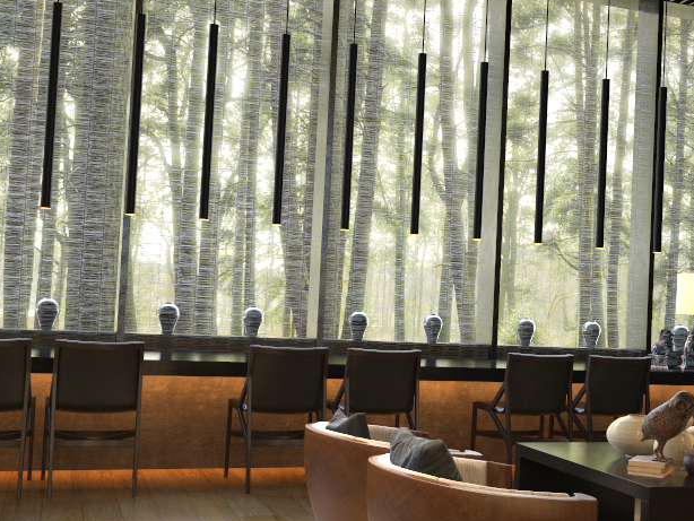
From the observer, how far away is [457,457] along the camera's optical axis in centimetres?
364

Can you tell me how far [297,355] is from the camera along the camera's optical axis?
5757mm

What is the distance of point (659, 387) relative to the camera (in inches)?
289

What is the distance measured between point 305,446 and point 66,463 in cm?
282

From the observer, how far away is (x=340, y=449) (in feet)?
12.1

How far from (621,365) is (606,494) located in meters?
2.16

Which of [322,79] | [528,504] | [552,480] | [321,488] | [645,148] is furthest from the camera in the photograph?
[645,148]

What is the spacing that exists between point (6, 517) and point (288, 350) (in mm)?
1690

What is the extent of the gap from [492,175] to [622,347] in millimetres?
1935

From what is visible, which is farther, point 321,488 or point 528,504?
point 321,488

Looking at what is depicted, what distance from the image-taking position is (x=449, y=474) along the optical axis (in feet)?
9.59

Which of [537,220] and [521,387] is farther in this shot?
[537,220]

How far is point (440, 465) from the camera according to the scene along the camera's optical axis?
2.92 metres

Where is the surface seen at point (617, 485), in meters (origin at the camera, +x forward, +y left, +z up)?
(3.45, -0.95, -0.79)

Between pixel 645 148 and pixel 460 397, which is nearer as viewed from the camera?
pixel 460 397

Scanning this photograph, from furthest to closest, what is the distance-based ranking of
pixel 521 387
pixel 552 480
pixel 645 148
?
pixel 645 148
pixel 521 387
pixel 552 480

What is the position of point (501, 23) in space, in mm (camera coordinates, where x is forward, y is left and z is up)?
(8452, -1314, 2020)

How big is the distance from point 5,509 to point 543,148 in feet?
13.9

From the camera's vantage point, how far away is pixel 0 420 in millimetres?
6114

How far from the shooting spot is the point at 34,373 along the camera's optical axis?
243 inches

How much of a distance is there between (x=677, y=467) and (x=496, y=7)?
19.0ft

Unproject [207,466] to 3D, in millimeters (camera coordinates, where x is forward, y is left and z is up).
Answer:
(6431, 879, -1305)

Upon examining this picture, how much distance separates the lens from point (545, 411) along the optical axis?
630 centimetres
